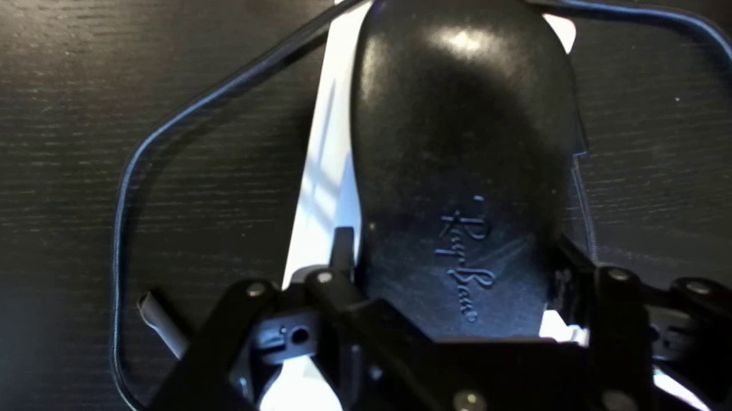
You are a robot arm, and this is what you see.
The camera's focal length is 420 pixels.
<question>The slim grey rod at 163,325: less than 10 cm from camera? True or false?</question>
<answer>false</answer>
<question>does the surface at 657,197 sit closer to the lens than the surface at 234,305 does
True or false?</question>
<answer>false</answer>
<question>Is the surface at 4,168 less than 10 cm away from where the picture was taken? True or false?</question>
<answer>false</answer>
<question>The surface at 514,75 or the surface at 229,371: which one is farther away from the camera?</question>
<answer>the surface at 514,75</answer>
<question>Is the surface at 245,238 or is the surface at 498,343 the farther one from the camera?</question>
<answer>the surface at 245,238</answer>
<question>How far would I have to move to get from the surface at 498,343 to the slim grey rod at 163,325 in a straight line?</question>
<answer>16.9 cm</answer>
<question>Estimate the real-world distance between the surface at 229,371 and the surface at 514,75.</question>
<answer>10.7 cm</answer>
